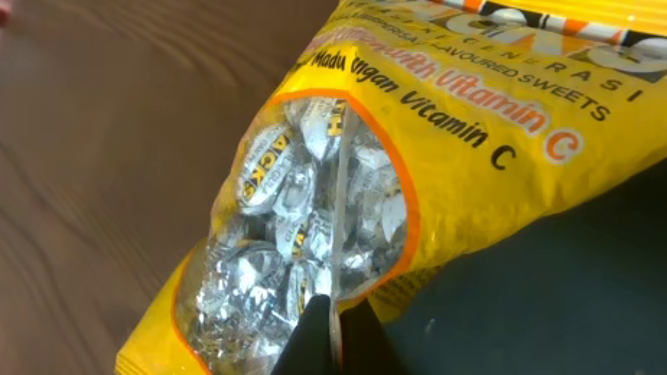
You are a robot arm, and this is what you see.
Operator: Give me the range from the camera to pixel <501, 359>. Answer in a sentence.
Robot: The camera is separated from pixel <501, 359> by 0.224 meters.
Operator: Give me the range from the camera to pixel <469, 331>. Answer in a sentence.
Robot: The camera is separated from pixel <469, 331> by 0.234 meters.
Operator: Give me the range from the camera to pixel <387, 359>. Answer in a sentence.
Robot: The camera is separated from pixel <387, 359> by 0.071 meters.
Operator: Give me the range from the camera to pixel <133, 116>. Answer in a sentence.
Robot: The camera is separated from pixel <133, 116> by 0.426 meters.
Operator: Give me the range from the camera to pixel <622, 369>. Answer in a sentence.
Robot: The camera is separated from pixel <622, 369> by 0.197 meters.
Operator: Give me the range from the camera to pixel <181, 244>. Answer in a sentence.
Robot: The camera is separated from pixel <181, 244> by 0.362 meters.
